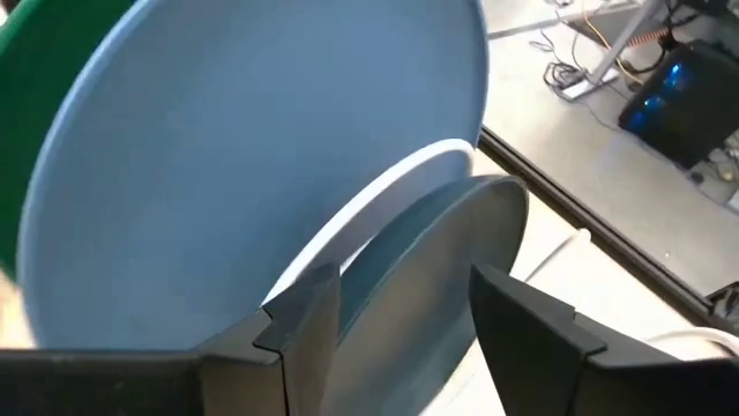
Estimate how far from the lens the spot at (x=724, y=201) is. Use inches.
Roughly 72 inches

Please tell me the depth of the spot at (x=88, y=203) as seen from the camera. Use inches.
Roughly 4 inches

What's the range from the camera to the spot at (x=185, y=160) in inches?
Roughly 5 inches

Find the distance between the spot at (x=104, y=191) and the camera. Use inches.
Roughly 4 inches

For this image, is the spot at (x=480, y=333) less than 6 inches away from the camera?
Yes

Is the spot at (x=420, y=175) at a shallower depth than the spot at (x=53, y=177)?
No

